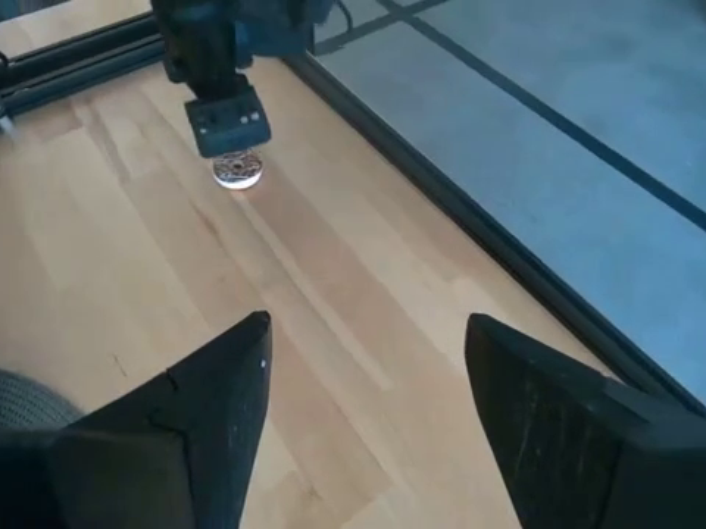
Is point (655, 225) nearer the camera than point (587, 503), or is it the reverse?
point (587, 503)
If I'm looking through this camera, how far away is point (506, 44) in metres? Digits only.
2.18
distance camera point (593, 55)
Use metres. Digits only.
2.16
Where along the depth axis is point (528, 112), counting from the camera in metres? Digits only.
1.94
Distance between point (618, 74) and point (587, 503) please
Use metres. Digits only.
2.46
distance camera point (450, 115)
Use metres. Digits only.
1.92
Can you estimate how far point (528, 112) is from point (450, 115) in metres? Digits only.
0.32
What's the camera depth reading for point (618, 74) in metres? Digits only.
2.09
